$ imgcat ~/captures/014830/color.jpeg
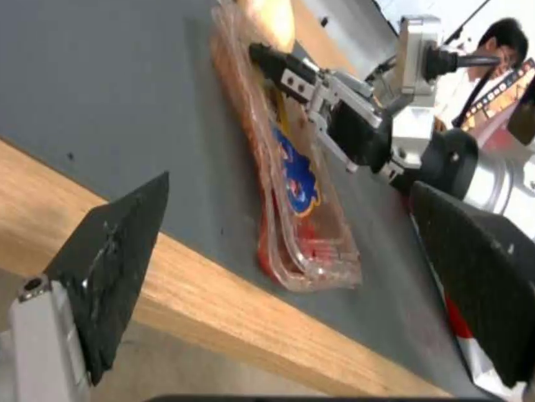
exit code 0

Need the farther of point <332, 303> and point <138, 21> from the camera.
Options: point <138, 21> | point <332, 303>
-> point <332, 303>
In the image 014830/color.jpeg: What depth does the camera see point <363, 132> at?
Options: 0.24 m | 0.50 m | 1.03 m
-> 0.24 m
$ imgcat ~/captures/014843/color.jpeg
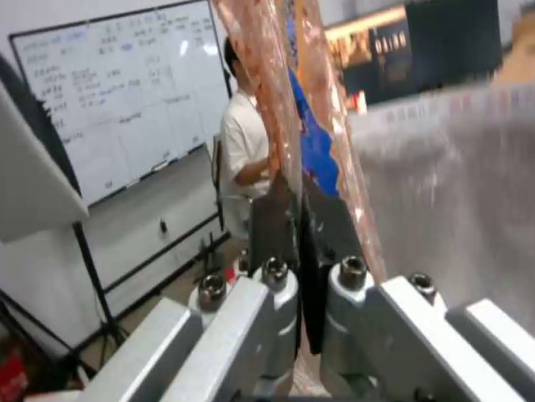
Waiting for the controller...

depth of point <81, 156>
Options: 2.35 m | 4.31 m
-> 2.35 m
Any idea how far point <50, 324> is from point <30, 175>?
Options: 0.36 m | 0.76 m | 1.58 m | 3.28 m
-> 1.58 m
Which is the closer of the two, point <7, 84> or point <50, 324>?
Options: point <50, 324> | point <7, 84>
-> point <7, 84>
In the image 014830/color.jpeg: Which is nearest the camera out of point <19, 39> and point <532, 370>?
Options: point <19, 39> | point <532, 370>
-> point <532, 370>
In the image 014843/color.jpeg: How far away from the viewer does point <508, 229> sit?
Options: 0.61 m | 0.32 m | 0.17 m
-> 0.32 m
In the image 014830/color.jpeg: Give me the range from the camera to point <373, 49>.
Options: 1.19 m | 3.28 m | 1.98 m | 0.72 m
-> 3.28 m
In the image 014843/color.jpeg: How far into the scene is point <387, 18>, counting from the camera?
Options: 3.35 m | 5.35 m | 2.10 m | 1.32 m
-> 1.32 m
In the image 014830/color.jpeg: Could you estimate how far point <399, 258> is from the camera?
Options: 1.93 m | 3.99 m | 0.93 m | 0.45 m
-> 0.45 m
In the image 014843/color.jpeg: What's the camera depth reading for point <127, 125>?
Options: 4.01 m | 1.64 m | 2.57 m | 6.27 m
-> 2.57 m
